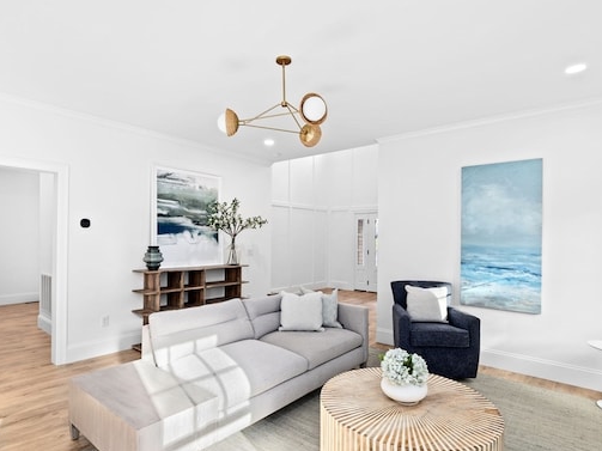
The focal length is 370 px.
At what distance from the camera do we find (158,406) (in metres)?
2.06

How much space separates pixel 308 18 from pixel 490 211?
9.72 feet

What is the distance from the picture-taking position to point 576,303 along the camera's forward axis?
3.64 meters

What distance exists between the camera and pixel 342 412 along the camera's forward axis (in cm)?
201

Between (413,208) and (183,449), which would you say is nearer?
(183,449)

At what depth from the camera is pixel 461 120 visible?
4214mm

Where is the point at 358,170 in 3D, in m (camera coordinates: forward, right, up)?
(9.39, 1.46, 1.40)

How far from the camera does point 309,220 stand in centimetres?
926

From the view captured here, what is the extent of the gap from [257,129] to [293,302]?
219cm

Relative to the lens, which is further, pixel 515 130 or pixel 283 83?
pixel 515 130

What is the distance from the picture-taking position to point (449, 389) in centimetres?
234

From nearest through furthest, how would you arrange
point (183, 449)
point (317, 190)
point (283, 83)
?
point (183, 449), point (283, 83), point (317, 190)

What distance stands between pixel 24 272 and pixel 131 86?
596 cm

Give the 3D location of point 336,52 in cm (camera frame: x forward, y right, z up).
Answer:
(264, 26, 124)

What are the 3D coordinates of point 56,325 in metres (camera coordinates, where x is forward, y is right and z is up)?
(3.85, -2.62, -1.08)

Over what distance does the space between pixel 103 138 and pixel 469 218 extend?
14.2ft

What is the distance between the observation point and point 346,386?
2366 millimetres

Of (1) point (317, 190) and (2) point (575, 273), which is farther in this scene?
(1) point (317, 190)

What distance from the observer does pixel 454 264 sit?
4.35 meters

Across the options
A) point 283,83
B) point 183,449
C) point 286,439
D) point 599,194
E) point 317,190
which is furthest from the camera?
point 317,190

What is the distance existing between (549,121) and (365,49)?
7.88ft

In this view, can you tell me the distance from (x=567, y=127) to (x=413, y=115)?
58.4 inches

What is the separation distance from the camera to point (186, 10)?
218 cm
